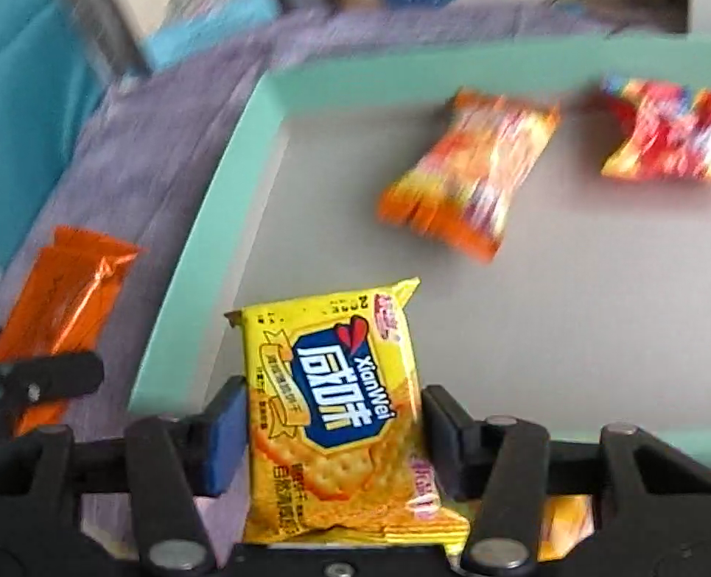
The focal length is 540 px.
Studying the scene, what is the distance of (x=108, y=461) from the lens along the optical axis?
85 millimetres

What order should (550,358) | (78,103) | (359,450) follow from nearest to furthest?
1. (359,450)
2. (550,358)
3. (78,103)

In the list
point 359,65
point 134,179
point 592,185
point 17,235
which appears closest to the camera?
point 592,185

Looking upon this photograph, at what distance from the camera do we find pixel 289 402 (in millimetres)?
134

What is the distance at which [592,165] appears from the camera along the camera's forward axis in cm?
29.9

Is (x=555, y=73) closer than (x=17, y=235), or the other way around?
(x=555, y=73)

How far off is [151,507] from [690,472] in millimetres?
79

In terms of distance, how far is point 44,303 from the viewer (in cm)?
21.3

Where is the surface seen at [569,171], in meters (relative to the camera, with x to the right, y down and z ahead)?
(0.127, -0.068, 0.302)

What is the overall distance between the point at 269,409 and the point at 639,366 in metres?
0.18

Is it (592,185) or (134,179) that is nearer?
(592,185)

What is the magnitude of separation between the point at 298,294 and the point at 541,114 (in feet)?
0.58

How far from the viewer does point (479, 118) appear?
294mm

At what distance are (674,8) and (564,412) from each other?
36.8cm

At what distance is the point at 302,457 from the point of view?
12.7cm

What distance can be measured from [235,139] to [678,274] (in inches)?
10.53

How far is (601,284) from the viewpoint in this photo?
0.850ft

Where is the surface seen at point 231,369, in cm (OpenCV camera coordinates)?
(-6.9, 4.5, 29.8)

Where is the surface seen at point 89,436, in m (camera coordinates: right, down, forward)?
(-0.162, 0.093, 0.299)

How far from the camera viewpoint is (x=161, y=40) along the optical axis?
494 mm

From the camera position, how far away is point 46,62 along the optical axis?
0.48m

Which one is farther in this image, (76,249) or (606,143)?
(606,143)

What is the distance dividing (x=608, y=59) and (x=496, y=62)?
0.07m
